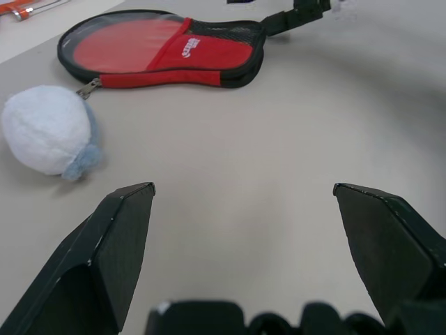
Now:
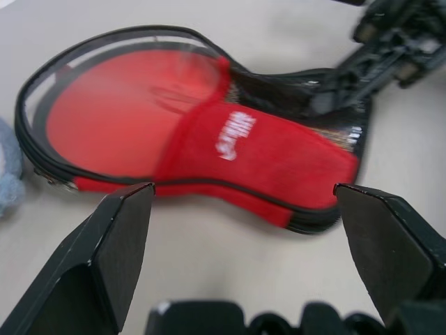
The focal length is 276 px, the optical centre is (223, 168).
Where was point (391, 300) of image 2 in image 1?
on the gripper
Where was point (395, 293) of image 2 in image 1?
on the gripper
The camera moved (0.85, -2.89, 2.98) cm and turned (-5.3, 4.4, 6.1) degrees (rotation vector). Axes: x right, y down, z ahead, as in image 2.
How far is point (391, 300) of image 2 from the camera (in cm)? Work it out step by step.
Same point in image 1: it moves with the camera, so can't triangulate
Estimated depth ≈ 7.0 cm
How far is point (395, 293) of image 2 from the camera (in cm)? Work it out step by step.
Same point in image 1: it moves with the camera, so can't triangulate
Estimated depth ≈ 6.9 cm
